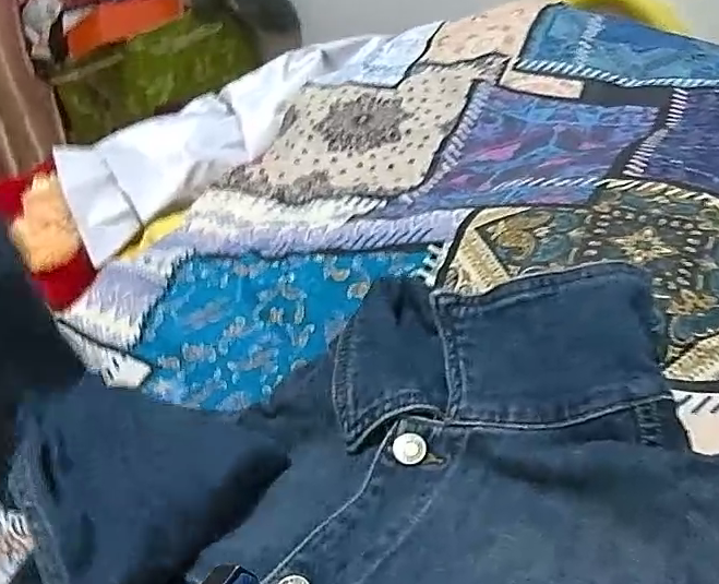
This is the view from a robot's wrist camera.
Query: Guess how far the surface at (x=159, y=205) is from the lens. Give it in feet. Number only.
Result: 2.5
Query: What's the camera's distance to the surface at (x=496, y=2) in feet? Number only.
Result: 4.9
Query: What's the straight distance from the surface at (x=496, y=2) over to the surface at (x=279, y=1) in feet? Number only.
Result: 2.0
